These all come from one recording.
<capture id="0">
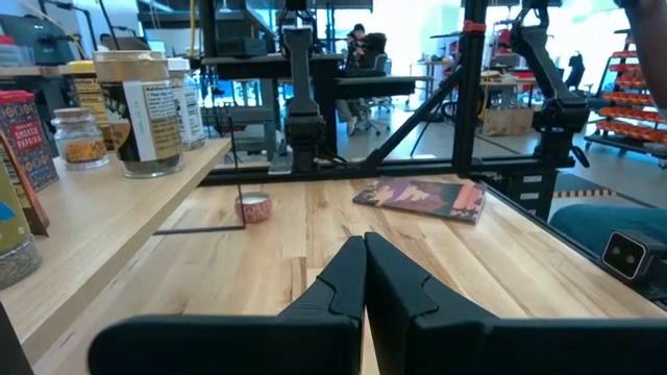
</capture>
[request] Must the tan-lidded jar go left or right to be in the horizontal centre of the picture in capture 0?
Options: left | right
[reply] right
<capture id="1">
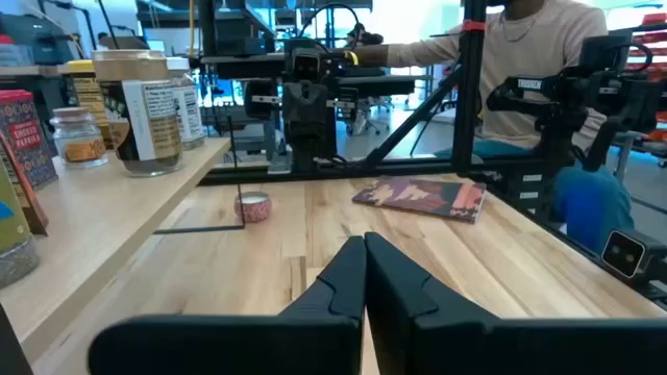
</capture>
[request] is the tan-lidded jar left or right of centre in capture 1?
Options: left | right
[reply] left
